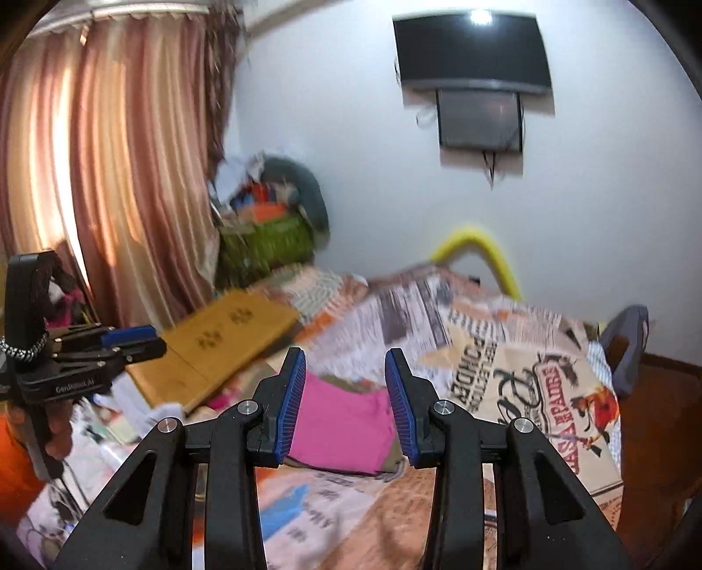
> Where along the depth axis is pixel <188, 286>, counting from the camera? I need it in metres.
1.51
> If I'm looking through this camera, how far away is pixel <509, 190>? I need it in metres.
1.05
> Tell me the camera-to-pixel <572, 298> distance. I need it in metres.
1.05
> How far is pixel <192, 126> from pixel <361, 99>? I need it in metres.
1.11
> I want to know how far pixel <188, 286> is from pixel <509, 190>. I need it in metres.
1.88
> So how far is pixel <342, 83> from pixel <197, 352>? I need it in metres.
1.53
